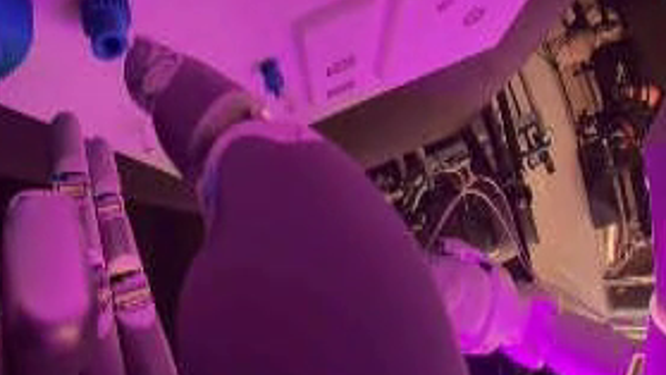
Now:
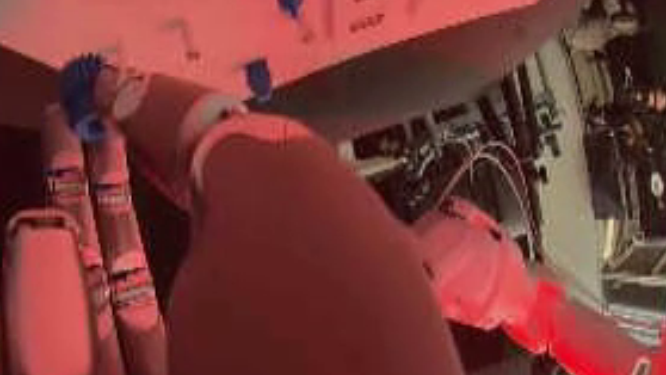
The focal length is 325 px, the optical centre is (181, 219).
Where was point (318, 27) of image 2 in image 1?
[300, 98]
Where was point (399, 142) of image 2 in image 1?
[393, 176]
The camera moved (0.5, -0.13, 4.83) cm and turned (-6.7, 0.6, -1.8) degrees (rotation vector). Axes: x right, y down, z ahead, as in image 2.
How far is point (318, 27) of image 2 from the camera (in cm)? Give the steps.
Match in image 1: (300, 98)
Lens distortion: too large to triangulate
Estimated depth ~ 21.0 cm
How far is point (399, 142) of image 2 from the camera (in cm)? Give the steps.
Match in image 1: (393, 176)
Lens distortion: too large to triangulate
Estimated depth ~ 139.5 cm
